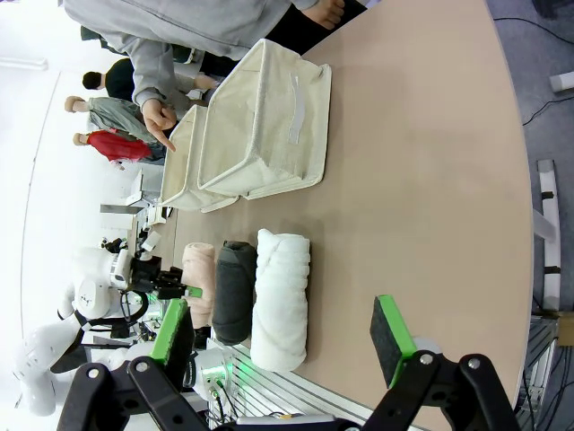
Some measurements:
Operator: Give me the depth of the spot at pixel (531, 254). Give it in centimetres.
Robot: 23.7
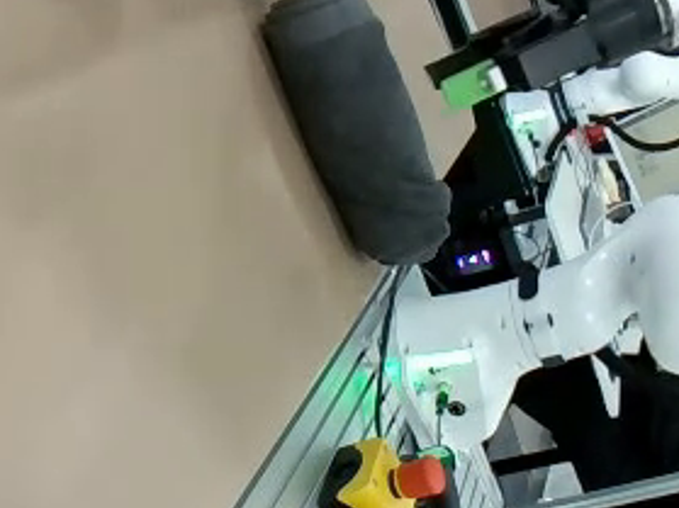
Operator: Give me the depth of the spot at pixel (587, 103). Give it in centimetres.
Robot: 205.7
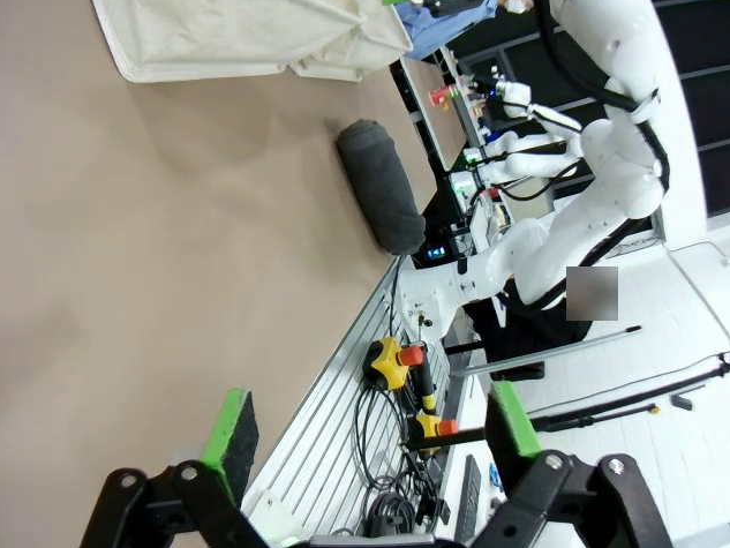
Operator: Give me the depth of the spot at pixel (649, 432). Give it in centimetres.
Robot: 187.2
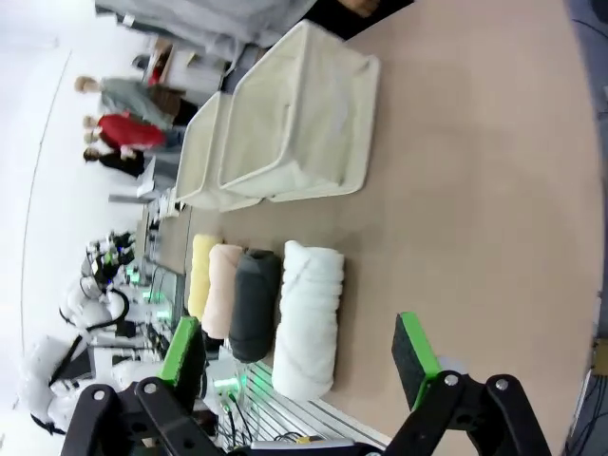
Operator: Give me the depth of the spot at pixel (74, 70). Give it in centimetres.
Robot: 392.3
